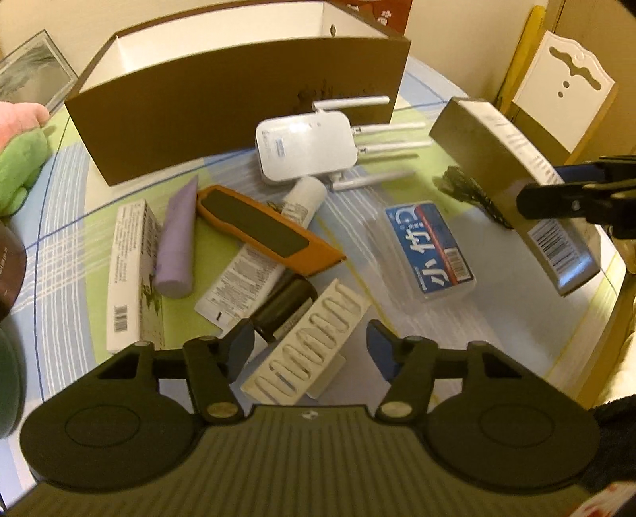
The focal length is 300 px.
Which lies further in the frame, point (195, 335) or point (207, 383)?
point (195, 335)

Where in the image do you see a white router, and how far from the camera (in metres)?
(306,147), 0.247 metres

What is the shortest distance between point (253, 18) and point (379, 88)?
25.9cm

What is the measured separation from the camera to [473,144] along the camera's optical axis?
6.07 inches

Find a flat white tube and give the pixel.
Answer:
(243,278)

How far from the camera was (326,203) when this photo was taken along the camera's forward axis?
0.866ft

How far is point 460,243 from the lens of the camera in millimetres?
248

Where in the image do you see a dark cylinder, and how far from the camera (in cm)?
(286, 310), 18.8 cm

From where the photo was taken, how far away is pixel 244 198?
22.8cm

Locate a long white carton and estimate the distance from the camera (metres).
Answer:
(131, 278), 0.174 metres

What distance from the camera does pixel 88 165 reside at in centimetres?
28.6

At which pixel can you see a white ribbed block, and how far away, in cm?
[318,338], 15.7 cm

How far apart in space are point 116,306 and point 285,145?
0.606 ft

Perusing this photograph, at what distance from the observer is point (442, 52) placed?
0.873 metres

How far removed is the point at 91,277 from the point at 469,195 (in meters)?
0.372

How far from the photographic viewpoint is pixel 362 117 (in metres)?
0.312

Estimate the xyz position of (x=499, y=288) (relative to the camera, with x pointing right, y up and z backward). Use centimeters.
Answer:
(16.8, -3.2, -22.3)

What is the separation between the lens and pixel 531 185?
0.132 metres

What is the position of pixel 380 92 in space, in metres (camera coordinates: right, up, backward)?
(0.078, 0.177, -0.287)

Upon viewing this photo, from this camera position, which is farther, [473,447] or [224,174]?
[224,174]

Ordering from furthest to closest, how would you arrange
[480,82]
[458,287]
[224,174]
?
[480,82]
[224,174]
[458,287]

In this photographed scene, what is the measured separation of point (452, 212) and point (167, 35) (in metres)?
0.466
